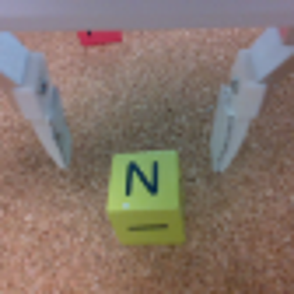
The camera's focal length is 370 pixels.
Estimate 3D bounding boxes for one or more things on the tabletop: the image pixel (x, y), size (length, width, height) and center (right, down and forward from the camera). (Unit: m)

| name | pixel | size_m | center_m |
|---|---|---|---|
| yellow cube | [145, 197] | [0.036, 0.035, 0.036] | [0.001, 0.028, 0.194] |

